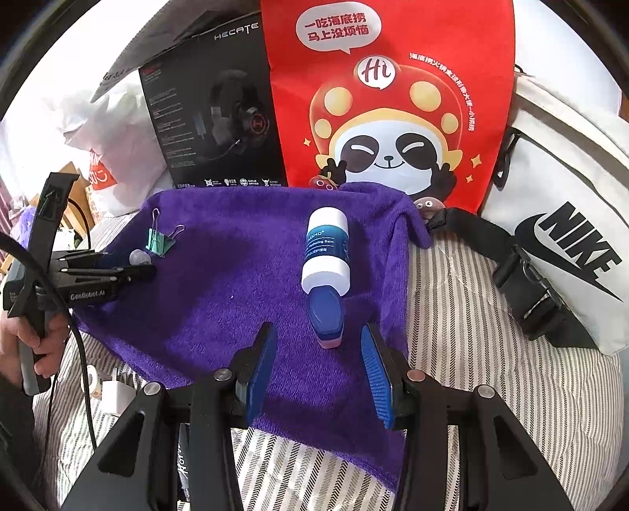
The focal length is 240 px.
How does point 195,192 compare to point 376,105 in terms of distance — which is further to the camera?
point 195,192

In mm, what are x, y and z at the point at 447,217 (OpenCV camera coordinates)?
(129, -49, 215)

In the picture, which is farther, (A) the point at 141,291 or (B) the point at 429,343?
(A) the point at 141,291

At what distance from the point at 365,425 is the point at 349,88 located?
26.0 cm

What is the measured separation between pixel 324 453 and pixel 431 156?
0.256m

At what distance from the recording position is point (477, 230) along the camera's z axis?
20.6 centimetres

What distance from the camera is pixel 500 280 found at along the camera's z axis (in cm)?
17.6

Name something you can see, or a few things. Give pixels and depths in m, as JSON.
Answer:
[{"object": "small blue-lidded jar", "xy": [328, 317], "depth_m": 0.140}, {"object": "white-and-blue balm tube", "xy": [326, 251], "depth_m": 0.174}]

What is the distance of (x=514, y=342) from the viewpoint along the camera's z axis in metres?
0.147

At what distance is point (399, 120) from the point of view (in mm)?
179

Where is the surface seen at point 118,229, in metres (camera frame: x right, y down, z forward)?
(-0.355, -0.065, 0.310)

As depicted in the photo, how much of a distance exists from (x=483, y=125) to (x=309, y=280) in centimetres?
20.9

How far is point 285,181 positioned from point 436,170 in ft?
0.586

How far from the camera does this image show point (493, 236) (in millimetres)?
198

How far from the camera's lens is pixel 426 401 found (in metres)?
0.061

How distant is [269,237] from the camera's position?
240 millimetres

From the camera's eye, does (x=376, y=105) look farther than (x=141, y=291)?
No

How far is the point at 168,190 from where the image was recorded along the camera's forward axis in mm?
280
